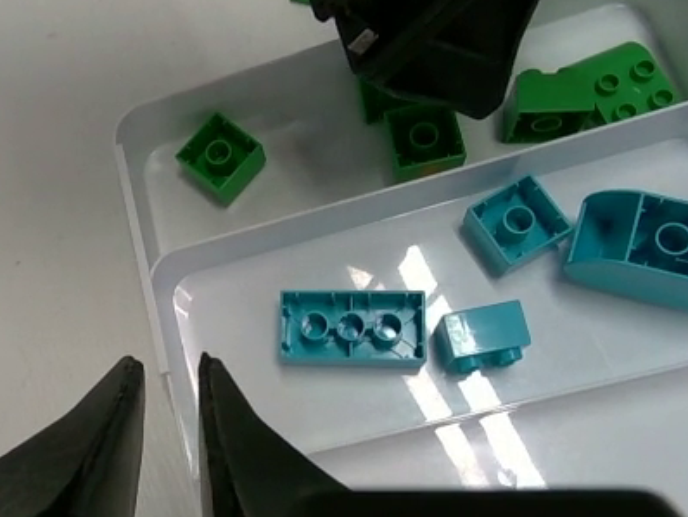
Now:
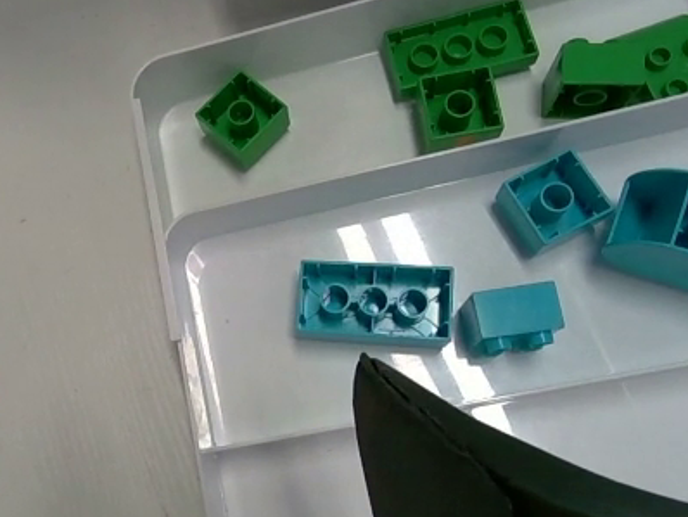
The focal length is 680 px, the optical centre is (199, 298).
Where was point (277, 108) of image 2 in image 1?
[252, 146]
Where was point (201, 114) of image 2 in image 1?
[181, 156]
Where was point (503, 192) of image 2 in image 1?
[469, 217]
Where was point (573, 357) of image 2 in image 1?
[544, 370]
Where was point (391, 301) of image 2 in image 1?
[368, 326]
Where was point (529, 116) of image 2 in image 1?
[492, 142]
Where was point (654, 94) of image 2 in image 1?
[606, 118]
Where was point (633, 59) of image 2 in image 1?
[584, 86]
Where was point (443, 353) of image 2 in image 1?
[422, 372]
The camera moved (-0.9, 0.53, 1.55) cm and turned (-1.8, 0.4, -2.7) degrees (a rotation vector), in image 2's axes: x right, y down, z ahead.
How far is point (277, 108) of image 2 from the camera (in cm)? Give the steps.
Match in image 1: (252, 146)
Lens distortion: small
Without the rotation = (252, 146) rotated by (1.8, -0.4, 2.7) degrees = (255, 126)
Shift in x = 255 - 277 = -22 px
Pixels from centre = 255 - 199 = 56 px
Depth = (focal length * move right - pixels from centre * move ahead) / shift = (680 * (-0.9) - 56 * 1.55) / (-22) = (-612 - 86.8) / (-22) = -698.8 / (-22) = 31.8 cm
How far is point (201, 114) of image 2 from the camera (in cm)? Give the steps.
Match in image 1: (181, 156)
Lens distortion: small
Without the rotation = (181, 156) rotated by (1.8, -0.4, 2.7) degrees = (183, 133)
Shift in y = 133 - 114 = 19 px
Pixels from centre = 133 - 298 = -165 px
Depth = (focal length * move down - pixels from centre * move ahead) / shift = (680 * 0.53 - (-165) * 1.55) / 19 = (360.4 - (-255.75)) / 19 = 616.15 / 19 = 32.4 cm
